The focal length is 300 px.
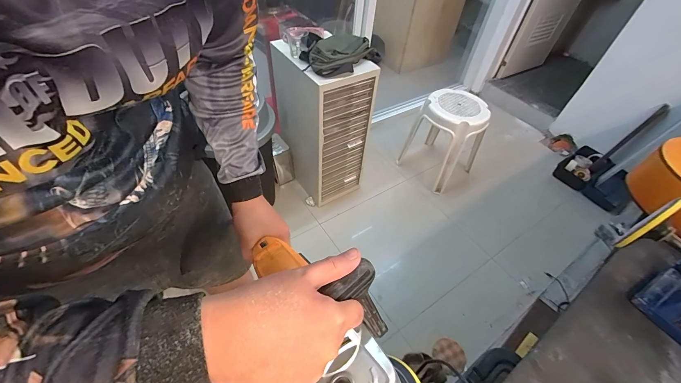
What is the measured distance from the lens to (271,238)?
0.489m

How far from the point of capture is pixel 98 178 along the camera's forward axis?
0.847ft

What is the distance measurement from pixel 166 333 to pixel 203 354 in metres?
0.029

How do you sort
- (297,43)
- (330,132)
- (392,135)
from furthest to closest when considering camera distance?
1. (392,135)
2. (330,132)
3. (297,43)

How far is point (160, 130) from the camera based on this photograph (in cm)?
31.9

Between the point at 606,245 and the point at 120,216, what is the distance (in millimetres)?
2089

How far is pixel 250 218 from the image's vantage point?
1.645 ft

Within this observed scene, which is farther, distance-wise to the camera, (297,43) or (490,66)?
(490,66)

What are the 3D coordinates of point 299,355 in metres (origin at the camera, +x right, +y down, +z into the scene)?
(-0.032, 0.129, 0.234)

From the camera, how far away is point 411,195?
5.426ft

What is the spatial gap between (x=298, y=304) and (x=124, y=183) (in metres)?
0.216

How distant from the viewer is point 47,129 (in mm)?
190

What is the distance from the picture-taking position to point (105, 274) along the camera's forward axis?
0.429m

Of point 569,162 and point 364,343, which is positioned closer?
point 364,343

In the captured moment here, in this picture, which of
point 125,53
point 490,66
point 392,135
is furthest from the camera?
point 490,66

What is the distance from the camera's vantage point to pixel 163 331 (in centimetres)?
20.6

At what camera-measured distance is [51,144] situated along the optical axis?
19.7cm

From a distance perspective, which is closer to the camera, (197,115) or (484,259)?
(197,115)

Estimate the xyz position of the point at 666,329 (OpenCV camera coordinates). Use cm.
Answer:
(54.6, 23.1, 49.9)

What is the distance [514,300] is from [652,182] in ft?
2.648

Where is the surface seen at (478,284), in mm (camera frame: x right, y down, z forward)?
(644, 434, 1382)

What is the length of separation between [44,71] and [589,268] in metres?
1.892

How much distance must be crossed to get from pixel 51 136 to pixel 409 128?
5.291ft
